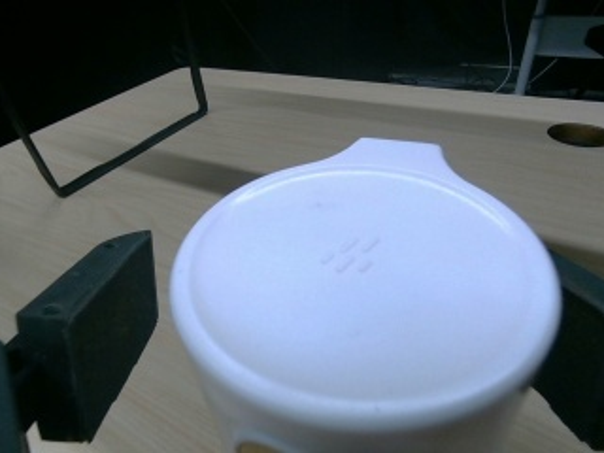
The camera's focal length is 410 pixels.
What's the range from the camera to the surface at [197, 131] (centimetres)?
The depth is 43.4 cm.
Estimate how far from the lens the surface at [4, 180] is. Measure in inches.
Depth: 14.8 in.
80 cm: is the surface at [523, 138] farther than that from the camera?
No
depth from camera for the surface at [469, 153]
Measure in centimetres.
35.2 cm from the camera.
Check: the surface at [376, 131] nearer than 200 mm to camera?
No
